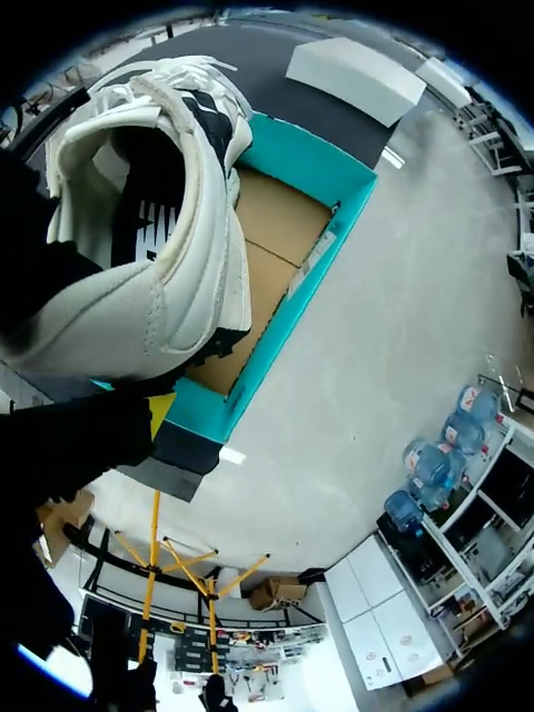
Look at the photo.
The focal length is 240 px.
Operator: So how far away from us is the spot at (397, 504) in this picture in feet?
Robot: 5.3
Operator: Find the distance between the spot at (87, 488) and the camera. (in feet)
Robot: 4.3
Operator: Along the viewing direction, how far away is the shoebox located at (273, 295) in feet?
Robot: 1.2
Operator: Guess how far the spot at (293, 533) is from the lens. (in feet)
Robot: 5.4
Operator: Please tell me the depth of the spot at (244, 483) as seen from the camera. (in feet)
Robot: 4.6
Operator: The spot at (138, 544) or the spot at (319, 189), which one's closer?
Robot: spot at (319, 189)
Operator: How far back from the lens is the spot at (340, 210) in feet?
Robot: 0.9
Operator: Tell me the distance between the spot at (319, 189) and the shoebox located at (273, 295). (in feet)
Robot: 0.7
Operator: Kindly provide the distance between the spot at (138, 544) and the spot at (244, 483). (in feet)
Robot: 4.4
